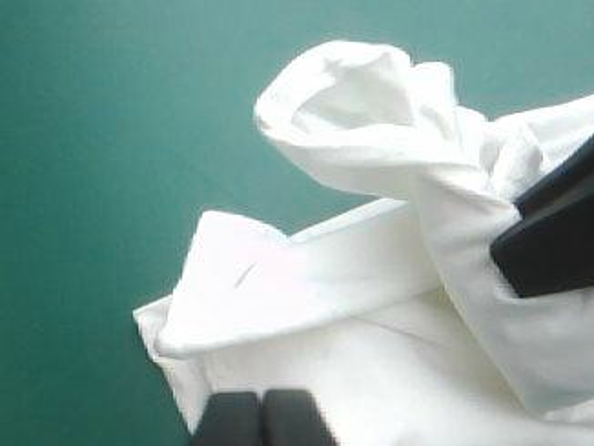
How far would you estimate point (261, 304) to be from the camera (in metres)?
0.373

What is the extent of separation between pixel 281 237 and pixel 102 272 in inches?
3.43

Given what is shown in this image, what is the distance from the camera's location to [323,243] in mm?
395

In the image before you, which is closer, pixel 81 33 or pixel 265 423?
pixel 265 423

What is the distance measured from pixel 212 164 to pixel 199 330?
110 millimetres

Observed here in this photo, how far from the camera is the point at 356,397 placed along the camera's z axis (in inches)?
15.81

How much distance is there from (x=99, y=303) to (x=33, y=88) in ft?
0.399

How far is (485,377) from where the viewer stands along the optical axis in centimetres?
40.3

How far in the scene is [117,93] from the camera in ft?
1.495

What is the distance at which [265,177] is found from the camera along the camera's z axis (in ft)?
1.441

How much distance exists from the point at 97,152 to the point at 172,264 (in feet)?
0.234

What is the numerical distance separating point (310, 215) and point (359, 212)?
0.025 metres

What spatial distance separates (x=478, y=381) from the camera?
1.323ft

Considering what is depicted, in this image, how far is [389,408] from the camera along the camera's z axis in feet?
1.313

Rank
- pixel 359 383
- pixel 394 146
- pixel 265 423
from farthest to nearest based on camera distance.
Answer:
1. pixel 359 383
2. pixel 394 146
3. pixel 265 423

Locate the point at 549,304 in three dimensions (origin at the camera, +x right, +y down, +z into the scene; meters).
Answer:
(0.090, 0.029, 0.328)

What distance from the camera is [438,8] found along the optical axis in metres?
0.471

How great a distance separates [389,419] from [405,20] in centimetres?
20.4

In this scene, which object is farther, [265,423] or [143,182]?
[143,182]

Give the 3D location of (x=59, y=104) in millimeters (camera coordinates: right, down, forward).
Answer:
(-121, -61, 454)

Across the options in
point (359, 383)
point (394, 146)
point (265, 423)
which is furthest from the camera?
point (359, 383)

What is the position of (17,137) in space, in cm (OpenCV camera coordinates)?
(-14.1, -4.3, 44.8)

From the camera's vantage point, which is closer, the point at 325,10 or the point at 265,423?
the point at 265,423
